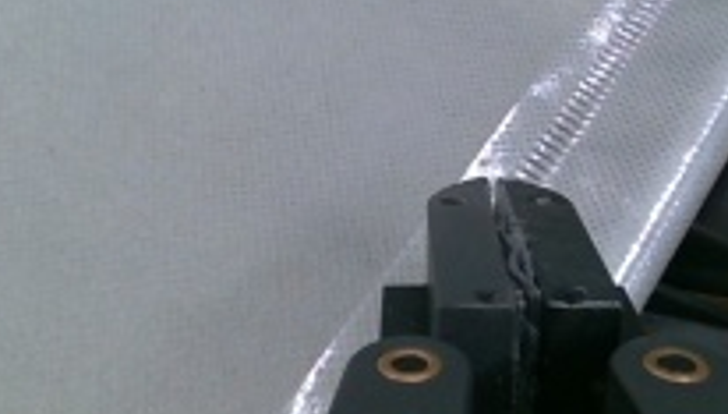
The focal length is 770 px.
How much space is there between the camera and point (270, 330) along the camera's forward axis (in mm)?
126

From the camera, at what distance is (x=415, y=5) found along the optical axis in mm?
164

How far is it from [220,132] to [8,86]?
38 mm

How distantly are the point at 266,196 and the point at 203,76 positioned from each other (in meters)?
0.029

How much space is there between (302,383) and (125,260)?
36 mm

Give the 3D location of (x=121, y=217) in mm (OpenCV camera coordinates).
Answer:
(-41, 2, 133)

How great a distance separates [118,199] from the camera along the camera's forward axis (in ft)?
0.441

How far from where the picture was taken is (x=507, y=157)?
14.4cm

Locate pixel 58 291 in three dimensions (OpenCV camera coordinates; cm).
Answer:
(-4.8, 1.4, 12.4)

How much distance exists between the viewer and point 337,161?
14.4 cm

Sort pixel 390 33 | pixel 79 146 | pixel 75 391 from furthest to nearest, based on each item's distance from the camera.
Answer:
pixel 390 33 > pixel 79 146 > pixel 75 391

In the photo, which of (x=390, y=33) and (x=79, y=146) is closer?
(x=79, y=146)

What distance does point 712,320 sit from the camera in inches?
11.23

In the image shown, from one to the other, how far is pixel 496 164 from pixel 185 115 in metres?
0.058

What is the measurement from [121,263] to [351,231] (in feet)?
0.127

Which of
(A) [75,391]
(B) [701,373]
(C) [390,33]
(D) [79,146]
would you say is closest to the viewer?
(B) [701,373]

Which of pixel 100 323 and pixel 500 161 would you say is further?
pixel 500 161

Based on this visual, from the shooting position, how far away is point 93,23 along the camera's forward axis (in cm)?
15.2

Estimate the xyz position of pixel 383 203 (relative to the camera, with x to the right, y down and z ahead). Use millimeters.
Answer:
(4, -1, 141)

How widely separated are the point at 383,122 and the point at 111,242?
0.055 m

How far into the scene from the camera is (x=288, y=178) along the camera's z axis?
0.141 metres

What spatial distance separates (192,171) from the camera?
0.140m
